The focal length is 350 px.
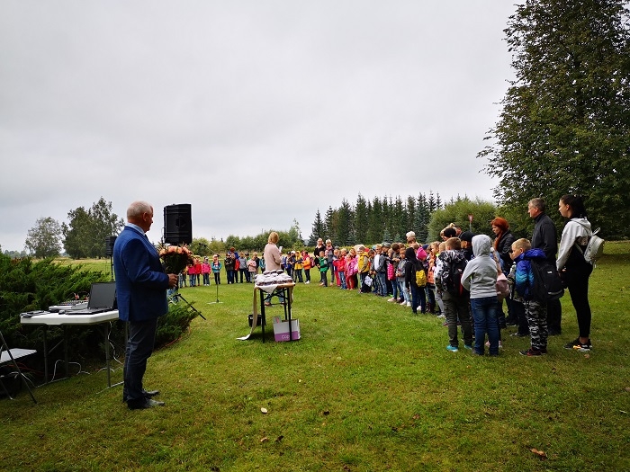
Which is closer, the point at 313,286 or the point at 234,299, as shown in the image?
the point at 234,299

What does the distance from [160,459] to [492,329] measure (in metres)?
4.56

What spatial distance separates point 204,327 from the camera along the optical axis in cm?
813

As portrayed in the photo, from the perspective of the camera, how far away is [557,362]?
4.77 m

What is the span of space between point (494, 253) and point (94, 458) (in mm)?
6228

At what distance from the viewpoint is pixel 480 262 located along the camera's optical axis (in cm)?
523

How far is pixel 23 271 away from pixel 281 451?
19.3 feet

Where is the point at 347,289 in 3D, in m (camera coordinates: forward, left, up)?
(14.19, -1.34, -2.20)

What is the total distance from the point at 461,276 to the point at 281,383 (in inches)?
127

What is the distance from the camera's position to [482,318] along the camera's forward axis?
16.9 feet

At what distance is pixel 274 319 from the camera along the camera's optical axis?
6.72 m

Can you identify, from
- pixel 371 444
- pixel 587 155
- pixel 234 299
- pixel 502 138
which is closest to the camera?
pixel 371 444

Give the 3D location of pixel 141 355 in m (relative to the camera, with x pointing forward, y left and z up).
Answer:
(3.85, 1.92, -1.32)

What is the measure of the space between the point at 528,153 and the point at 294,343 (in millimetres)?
17428

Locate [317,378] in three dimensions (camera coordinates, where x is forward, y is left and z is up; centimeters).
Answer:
(465, -3, -190)

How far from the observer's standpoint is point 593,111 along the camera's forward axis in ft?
54.3

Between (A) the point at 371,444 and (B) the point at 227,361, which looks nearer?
(A) the point at 371,444

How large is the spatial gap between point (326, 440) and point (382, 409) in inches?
32.1

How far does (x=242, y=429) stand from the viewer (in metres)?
3.42

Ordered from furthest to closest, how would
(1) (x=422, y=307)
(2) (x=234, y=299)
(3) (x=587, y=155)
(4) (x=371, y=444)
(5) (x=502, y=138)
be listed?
1. (5) (x=502, y=138)
2. (3) (x=587, y=155)
3. (2) (x=234, y=299)
4. (1) (x=422, y=307)
5. (4) (x=371, y=444)

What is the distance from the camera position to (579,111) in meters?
16.8

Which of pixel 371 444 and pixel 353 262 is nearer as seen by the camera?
pixel 371 444

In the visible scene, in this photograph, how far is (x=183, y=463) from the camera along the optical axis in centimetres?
291
